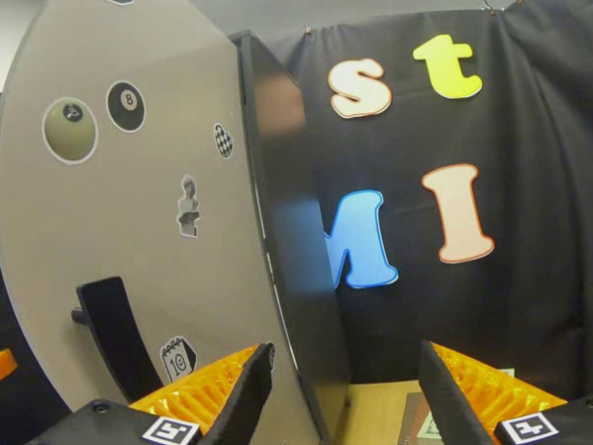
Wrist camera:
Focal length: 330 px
(1) what is the distance from camera to the spot at pixel (564,305) minus the distance to the spot at pixel (242,288)
I need it in centimetres. Just the number.
Solution: 25.1
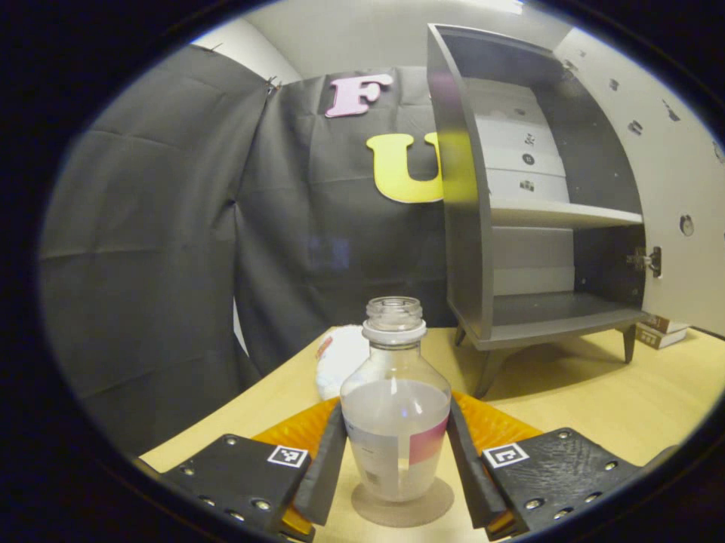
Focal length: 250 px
(2) what is the distance from camera to the spot at pixel (226,302) minus the distance to the spot at pixel (309,438)
I need it in centimetres. Just the number.
Solution: 64.0
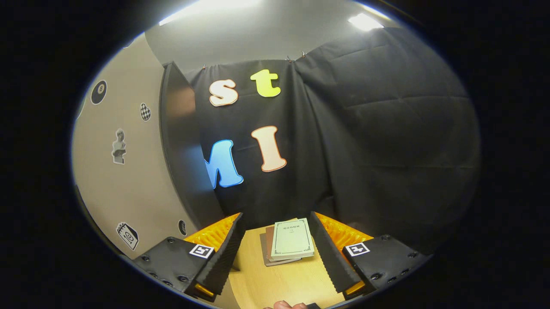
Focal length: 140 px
(3) what is the distance from camera to the spot at pixel (287,102) minus the distance to the spot at pixel (329,223)
I need it in centimetres. Just the number.
Solution: 76.7
